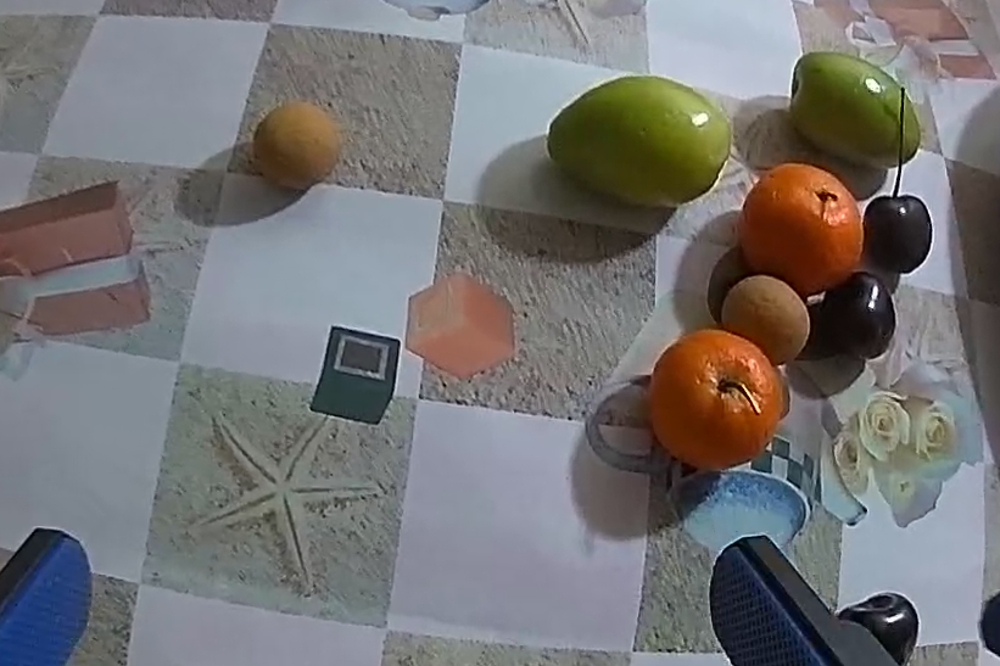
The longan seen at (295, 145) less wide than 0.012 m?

No.

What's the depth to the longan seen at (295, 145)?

I'd estimate 201 mm.

